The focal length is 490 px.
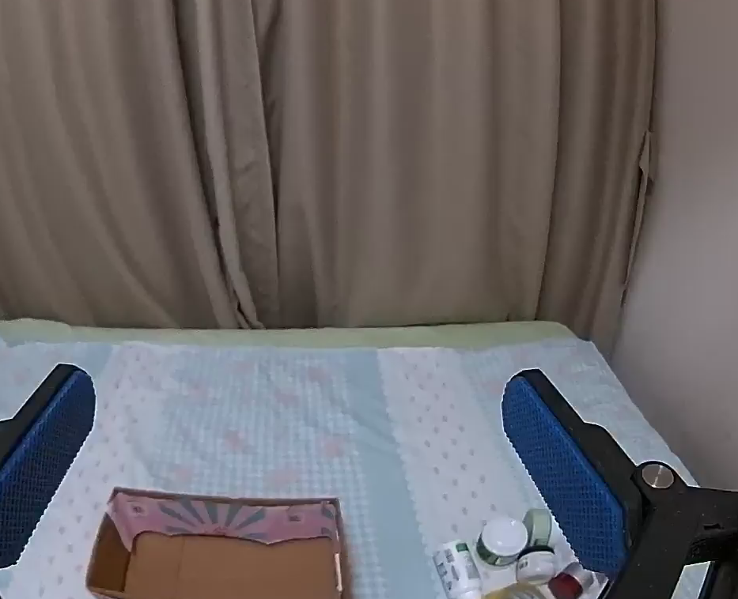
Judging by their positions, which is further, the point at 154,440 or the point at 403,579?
the point at 154,440

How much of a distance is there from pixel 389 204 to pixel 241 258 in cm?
32.9

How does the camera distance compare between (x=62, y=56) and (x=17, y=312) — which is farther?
(x=17, y=312)

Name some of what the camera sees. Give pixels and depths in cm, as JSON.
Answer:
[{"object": "open cardboard box", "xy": [222, 571], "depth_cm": 54.0}]

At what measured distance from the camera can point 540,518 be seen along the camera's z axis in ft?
1.921

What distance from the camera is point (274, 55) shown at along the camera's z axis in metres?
0.807

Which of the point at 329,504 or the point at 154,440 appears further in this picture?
the point at 154,440

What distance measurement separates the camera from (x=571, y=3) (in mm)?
805

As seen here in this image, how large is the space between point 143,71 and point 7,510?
933mm

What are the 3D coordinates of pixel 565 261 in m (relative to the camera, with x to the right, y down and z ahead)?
(0.476, -0.080, 1.105)

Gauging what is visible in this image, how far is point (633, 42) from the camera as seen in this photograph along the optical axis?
84.3cm

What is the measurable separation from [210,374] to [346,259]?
0.368m

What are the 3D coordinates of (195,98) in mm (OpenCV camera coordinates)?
(-320, -375, 815)

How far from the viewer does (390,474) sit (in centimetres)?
72.3

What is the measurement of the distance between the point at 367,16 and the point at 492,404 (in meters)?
0.738

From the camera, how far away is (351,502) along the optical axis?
67.5 cm

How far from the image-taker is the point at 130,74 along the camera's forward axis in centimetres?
77.6

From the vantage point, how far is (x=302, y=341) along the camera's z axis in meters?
1.017
